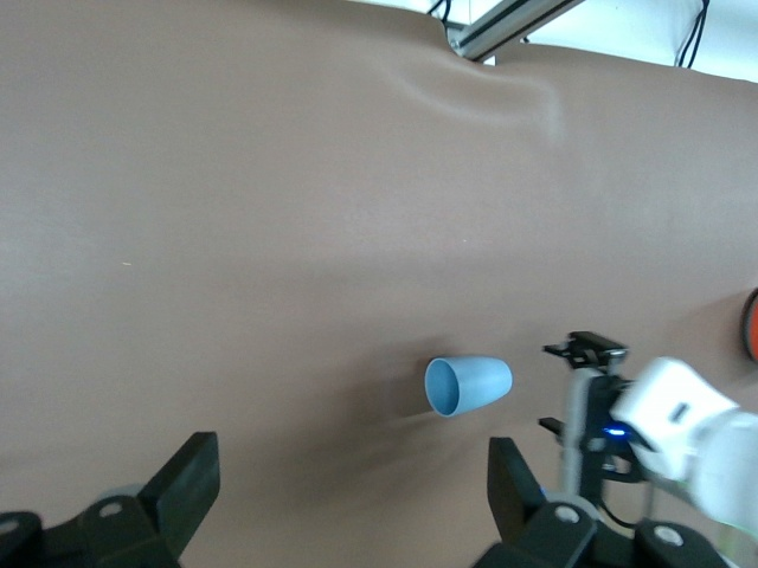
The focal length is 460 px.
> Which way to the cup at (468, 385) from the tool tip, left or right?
Right.
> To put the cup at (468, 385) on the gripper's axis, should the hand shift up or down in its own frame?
Down.
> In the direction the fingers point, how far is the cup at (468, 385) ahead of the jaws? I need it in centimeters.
40.3 centimeters.
